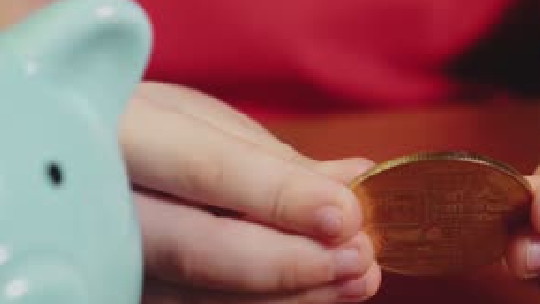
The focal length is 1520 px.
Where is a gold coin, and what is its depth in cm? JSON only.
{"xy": [441, 211], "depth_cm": 34.2}
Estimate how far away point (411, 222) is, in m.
0.343
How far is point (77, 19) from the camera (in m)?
0.285
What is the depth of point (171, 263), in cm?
34.0
